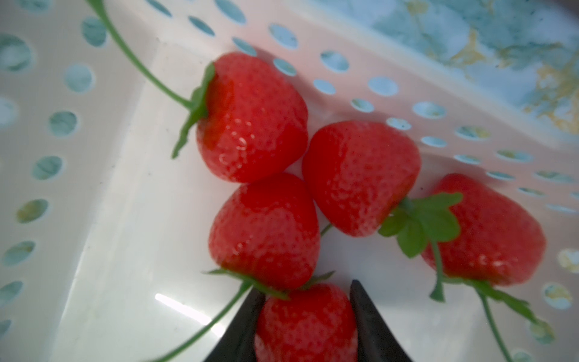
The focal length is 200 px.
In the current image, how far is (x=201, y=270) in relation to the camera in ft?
0.302

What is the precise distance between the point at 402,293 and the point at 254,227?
0.266 feet

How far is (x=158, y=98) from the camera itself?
86mm

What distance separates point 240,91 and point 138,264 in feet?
0.282

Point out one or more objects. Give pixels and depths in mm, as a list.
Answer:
- strawberry [305, 323]: 67 mm

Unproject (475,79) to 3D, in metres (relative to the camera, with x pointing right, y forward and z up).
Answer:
(0.085, 0.099, 0.045)

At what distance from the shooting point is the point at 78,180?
0.274 feet

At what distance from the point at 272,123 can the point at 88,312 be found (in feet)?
0.381

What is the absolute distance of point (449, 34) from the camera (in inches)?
3.76

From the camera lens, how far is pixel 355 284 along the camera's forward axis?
90mm

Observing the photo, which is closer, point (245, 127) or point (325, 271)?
point (245, 127)

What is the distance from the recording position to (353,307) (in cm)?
8.2

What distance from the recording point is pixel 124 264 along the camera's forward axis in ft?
0.295

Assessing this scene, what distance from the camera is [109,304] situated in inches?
3.59

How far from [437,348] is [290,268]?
0.312 ft

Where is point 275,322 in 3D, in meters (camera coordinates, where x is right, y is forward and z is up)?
(-0.009, 0.069, -0.046)
